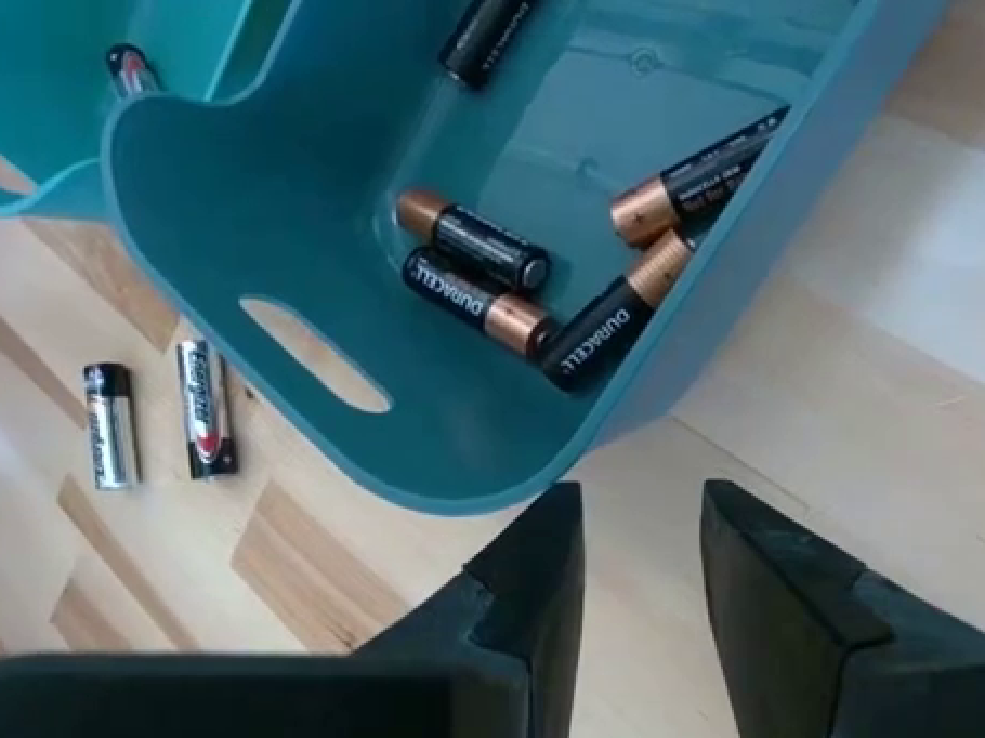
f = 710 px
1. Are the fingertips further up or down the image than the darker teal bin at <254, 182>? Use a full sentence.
The fingertips are further down in the image.
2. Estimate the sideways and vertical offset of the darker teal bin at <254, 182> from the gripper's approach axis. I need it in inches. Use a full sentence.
The sideways and vertical offset from the gripper's axis to the darker teal bin at <254, 182> is 3.6 inches left and 1.7 inches up.
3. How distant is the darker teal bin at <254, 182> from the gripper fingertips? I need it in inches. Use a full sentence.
The separation between the fingertips and the darker teal bin at <254, 182> measures 5.5 inches.
